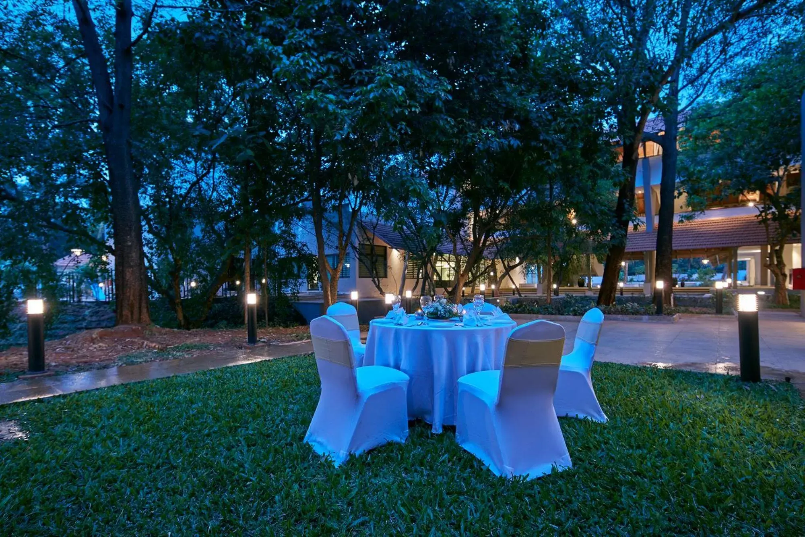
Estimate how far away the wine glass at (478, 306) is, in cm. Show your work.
Edge pixels: (478, 294), (478, 318)
Physical size ≈ 23.0 cm
Size in pixels = 318 − 294 = 24 px
Focal length ≈ 440 px
Distance = focal length × physical size / size in pixels = 440 × 23.0 / 24 = 421.7 cm
